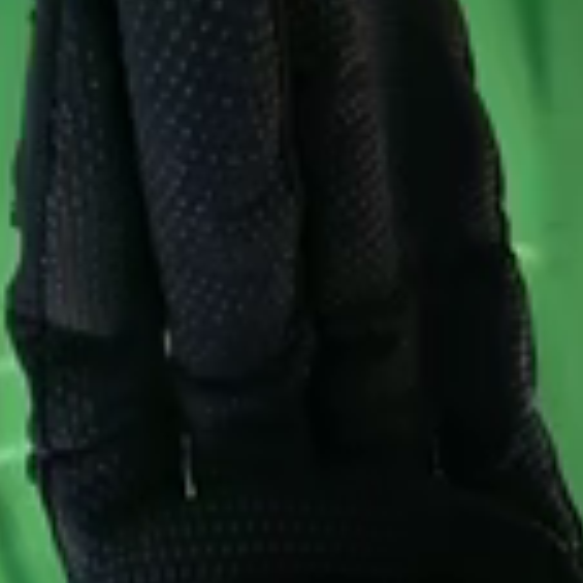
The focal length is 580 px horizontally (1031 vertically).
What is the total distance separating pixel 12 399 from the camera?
126.3 cm

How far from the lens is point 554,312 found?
4.018ft

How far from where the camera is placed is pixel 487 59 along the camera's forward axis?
3.828ft

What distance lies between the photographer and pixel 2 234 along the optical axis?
1228mm

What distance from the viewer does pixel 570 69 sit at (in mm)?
1150

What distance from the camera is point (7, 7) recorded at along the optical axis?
1.18 m
